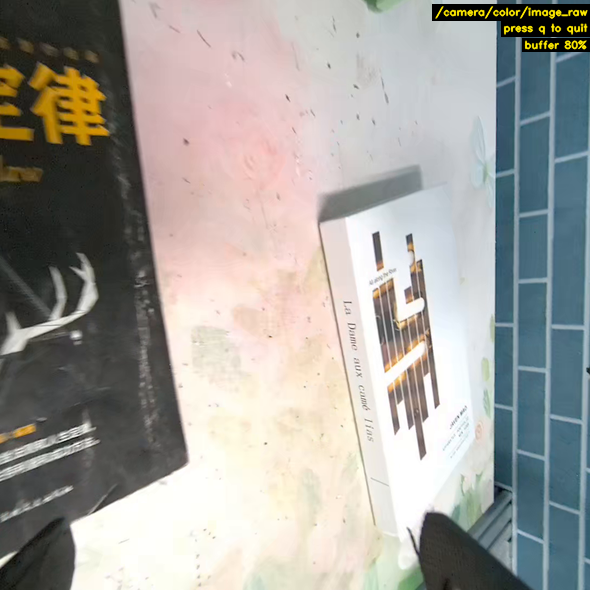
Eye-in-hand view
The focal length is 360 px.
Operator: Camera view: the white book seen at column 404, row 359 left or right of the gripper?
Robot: right
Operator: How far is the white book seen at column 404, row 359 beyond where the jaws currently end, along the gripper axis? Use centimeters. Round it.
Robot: 22
